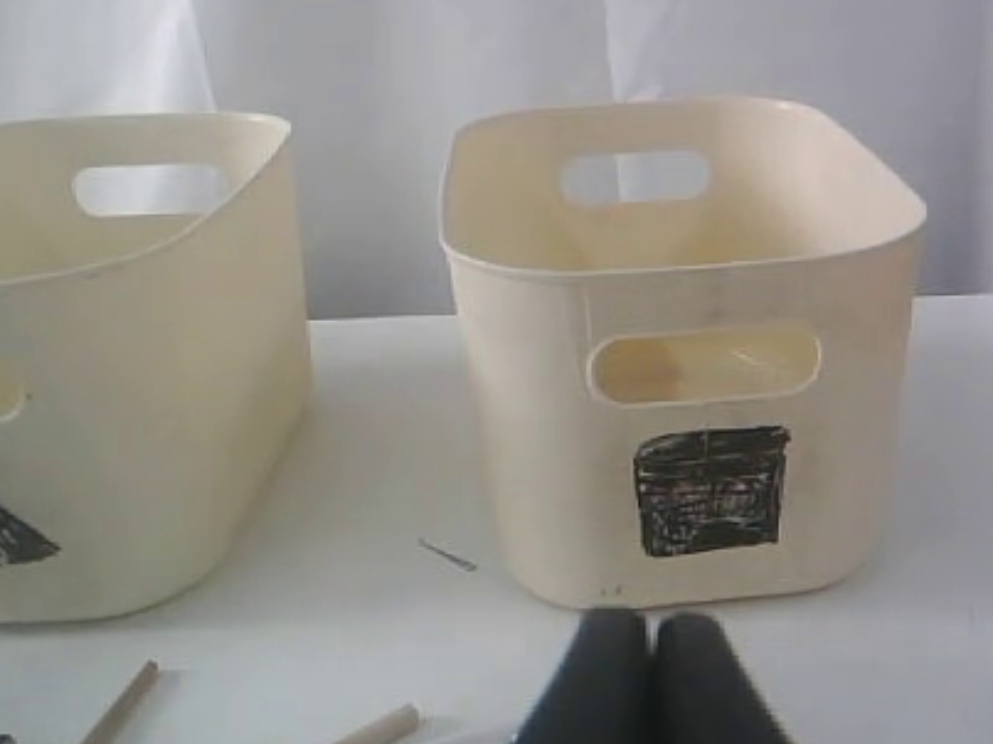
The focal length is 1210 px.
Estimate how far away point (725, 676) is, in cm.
10.0
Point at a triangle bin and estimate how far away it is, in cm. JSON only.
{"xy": [87, 395], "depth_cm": 42.0}
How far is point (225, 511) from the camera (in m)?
0.501
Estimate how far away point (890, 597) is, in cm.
46.0
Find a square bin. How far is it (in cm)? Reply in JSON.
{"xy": [691, 321], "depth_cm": 38.1}
